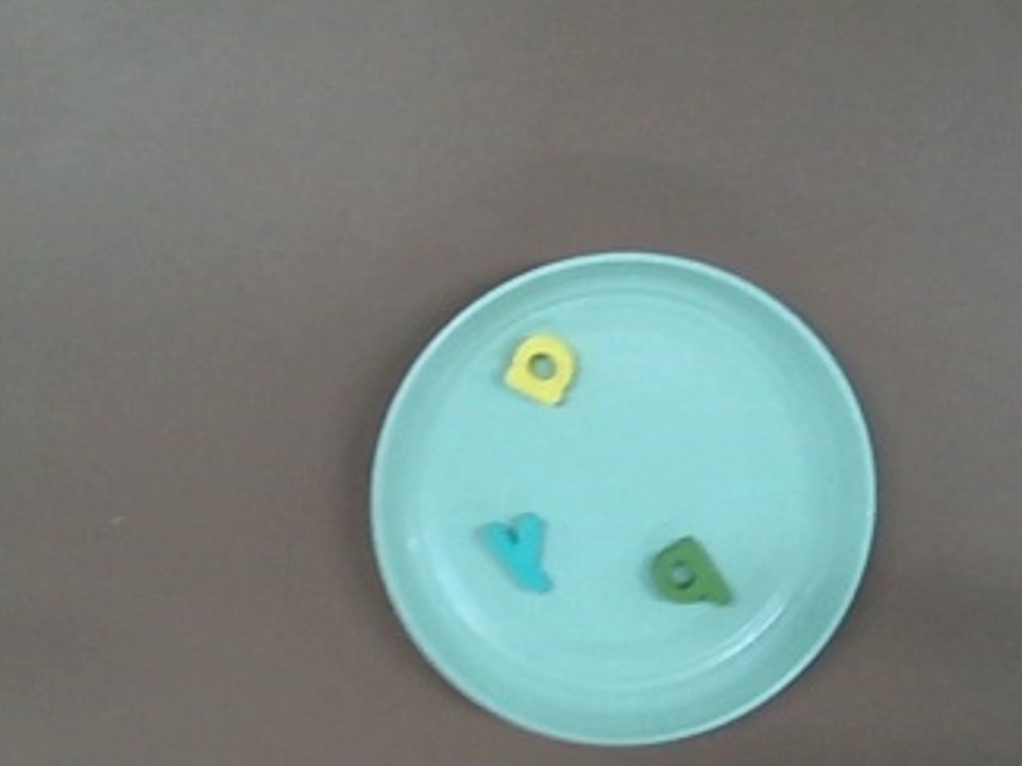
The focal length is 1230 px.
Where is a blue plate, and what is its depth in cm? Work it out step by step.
Pixel: (707, 422)
Opposite edges: (371, 498), (874, 498)
Apparent span = 874 - 371 = 503 px
Actual span ~ 19.9 cm
Depth = focal length * actual span / apparent span = 1230 * 19.9 / 503 = 48.7 cm
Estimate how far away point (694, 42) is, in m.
0.475
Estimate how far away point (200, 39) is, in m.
0.480
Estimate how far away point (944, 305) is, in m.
0.491
